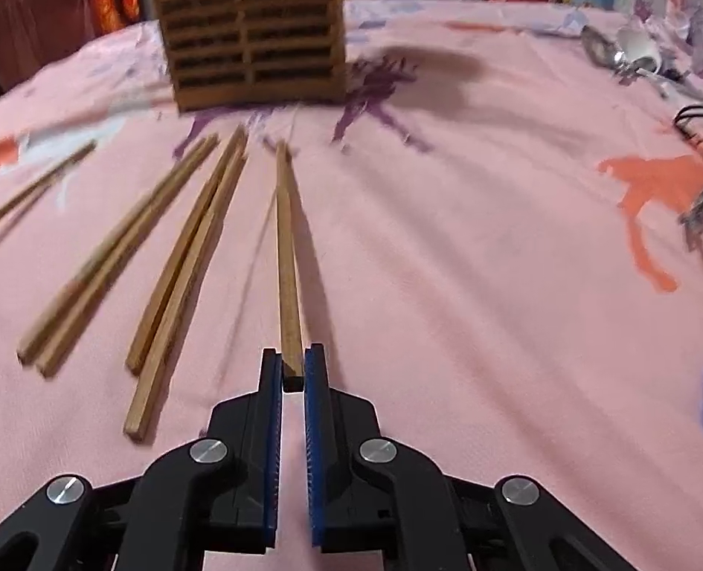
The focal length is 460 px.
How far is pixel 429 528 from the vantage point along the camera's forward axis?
6.4cm

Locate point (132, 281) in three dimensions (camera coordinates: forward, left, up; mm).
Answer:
(191, 99, 1)

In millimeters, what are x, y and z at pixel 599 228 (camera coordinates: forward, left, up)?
(200, -123, 25)

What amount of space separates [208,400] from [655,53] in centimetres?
61.7

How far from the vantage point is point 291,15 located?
0.294 meters

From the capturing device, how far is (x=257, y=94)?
33.5 cm

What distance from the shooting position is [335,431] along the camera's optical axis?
0.295 ft

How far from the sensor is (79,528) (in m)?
0.056

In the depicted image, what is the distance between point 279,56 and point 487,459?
1.020 ft

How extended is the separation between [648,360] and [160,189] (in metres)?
0.263

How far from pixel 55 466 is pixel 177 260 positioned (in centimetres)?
10.7

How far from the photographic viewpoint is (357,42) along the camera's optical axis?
0.466 metres

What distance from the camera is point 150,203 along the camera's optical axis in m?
0.240

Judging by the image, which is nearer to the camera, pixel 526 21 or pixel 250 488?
pixel 250 488

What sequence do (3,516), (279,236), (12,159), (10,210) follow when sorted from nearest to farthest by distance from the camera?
(3,516)
(279,236)
(10,210)
(12,159)

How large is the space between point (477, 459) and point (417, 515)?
0.213 ft

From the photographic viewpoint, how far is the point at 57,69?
0.579 m

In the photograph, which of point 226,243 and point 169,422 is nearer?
point 169,422

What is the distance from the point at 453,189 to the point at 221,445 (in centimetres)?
18.6

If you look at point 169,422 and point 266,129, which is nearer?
point 169,422

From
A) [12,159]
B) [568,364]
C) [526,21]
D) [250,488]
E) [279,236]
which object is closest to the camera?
[250,488]

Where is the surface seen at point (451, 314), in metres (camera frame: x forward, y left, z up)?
(0.167, -0.037, -0.011)

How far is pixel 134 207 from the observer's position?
0.236 metres
